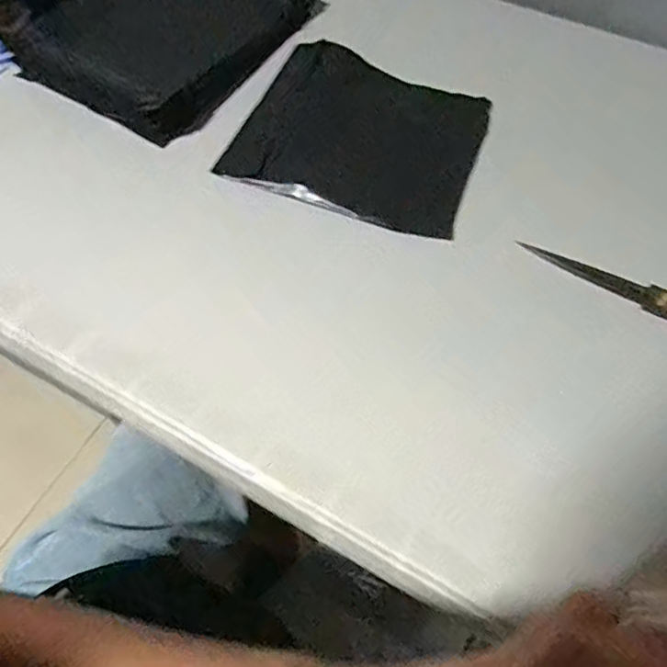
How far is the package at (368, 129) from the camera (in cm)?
52.1
